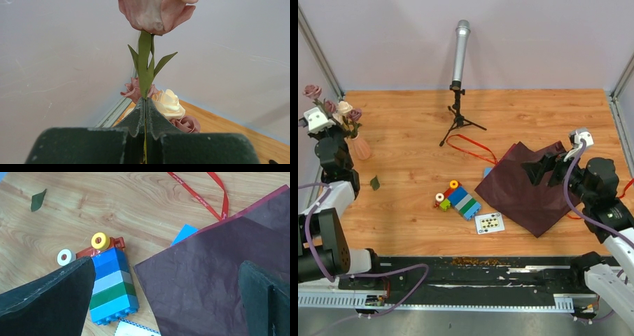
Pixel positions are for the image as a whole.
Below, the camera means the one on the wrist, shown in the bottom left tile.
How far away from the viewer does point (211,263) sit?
approx. 36.6 cm
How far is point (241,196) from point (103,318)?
approx. 27.9 cm
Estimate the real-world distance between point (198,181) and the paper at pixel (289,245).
approx. 19.1 cm
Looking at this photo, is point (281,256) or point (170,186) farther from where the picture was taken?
point (170,186)
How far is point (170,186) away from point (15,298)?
approx. 41.8 cm
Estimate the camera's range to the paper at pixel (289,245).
approx. 34.0 cm
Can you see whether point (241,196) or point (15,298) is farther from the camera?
point (241,196)
